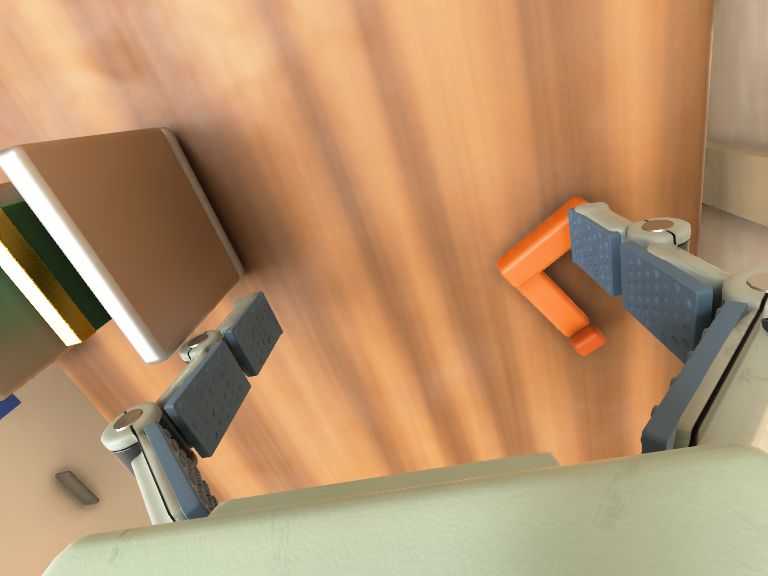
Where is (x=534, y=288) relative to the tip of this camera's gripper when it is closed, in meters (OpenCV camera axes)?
(0.065, 0.006, 0.020)

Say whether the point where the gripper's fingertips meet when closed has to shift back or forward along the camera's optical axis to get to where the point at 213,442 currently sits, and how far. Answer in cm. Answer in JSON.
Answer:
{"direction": "back", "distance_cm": 4.6}

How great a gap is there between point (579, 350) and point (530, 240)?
6.5 cm

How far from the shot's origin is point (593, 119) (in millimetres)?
164

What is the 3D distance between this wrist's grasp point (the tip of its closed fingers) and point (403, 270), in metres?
0.033

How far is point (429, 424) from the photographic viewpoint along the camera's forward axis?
0.254 metres

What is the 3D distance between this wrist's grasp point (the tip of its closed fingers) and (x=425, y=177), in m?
0.049

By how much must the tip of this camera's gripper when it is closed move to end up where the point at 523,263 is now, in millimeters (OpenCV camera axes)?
(56, -7, 11)

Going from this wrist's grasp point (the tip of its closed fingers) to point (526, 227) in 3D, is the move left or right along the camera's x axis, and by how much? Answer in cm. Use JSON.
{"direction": "right", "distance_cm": 6.0}

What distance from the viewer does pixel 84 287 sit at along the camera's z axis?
0.158 meters

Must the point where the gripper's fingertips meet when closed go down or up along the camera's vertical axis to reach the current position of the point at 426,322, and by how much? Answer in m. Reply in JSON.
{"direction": "down", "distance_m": 0.025}

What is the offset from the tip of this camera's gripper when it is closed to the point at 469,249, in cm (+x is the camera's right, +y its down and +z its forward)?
(3.3, -1.5, 2.5)

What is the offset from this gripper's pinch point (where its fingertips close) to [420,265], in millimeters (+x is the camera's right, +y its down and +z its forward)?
(8, -7, 31)

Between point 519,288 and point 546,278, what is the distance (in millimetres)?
14

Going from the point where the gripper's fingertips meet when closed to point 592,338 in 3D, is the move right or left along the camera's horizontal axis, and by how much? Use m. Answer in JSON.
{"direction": "right", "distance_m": 0.094}

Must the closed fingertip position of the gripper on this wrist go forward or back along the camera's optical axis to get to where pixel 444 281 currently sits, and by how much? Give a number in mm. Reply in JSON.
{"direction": "forward", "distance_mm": 34}

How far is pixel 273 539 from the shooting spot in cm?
4.5

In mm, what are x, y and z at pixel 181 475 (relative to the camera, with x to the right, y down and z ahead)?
(-46, 43, 85)

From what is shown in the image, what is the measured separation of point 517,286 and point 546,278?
0.016m

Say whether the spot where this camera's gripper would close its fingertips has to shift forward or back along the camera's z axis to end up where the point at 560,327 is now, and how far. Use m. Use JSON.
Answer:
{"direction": "forward", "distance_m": 0.030}
